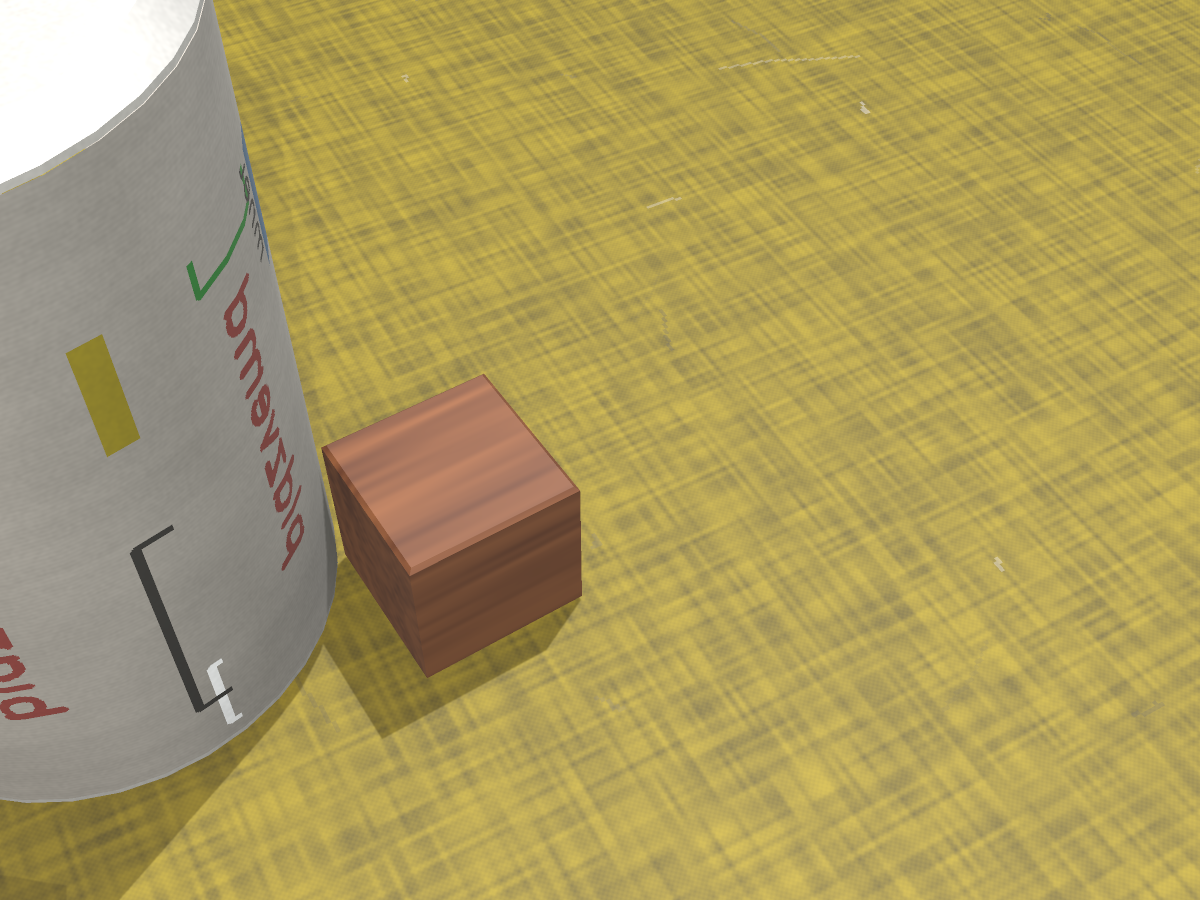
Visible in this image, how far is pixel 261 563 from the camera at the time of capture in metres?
0.193

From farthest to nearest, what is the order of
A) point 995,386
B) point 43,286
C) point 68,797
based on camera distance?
1. point 995,386
2. point 68,797
3. point 43,286

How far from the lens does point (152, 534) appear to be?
0.171 m

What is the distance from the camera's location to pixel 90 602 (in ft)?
0.564

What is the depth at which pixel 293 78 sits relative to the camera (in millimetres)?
320

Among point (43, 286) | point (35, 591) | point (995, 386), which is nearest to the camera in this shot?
point (43, 286)

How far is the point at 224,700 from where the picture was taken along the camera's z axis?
20.1 centimetres

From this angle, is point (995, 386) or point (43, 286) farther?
point (995, 386)

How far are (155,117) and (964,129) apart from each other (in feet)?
0.685

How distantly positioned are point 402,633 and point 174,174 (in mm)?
93

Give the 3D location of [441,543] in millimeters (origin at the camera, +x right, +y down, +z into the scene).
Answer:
(-22, 13, 201)

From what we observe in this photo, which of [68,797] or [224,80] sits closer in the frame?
[224,80]

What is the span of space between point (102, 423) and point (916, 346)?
0.158 metres

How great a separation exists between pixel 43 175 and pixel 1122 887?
163 millimetres

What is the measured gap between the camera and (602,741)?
212 mm

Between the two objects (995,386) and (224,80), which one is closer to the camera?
(224,80)

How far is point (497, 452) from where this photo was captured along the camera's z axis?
0.696ft

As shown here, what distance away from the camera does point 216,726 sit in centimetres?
20.3

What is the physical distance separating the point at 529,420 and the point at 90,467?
105 mm

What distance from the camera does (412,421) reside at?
21.6 cm

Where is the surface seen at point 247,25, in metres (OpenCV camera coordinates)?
(-0.082, -0.098, 0.333)

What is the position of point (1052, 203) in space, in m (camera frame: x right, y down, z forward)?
(0.092, -0.050, 0.292)
